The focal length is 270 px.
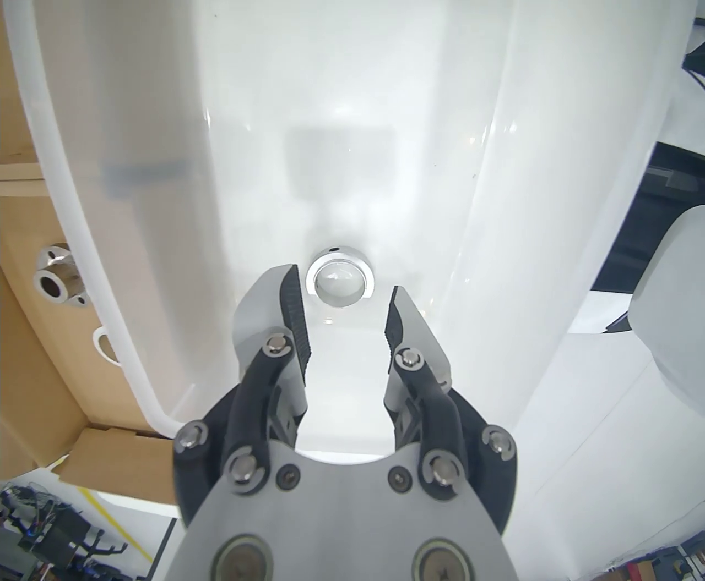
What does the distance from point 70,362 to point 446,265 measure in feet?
1.248

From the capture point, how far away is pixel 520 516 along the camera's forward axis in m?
1.849

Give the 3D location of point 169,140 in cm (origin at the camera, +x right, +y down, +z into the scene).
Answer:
(-9.1, -8.1, 13.3)

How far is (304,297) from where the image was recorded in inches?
8.17

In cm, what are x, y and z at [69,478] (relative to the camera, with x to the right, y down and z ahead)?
(-31.0, 20.8, 26.4)

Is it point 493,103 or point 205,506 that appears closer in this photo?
point 205,506

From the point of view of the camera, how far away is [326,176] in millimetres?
166

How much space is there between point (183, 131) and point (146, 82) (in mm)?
31

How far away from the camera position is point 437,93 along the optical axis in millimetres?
144

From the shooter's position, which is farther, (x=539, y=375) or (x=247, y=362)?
(x=539, y=375)

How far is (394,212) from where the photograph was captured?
0.176 m

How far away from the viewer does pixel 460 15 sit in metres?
0.126

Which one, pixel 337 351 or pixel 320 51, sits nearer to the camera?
pixel 320 51

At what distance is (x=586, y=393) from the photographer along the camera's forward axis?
1192mm

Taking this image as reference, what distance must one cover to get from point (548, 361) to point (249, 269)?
187 millimetres

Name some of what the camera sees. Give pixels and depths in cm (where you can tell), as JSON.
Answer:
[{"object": "flanged hub", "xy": [57, 274], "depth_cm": 18.6}, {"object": "silver ring collar", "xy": [339, 277]}, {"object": "white tray", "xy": [353, 82], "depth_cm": 14.2}]

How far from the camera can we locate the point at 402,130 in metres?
0.153

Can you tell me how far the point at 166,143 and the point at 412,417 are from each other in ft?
0.550
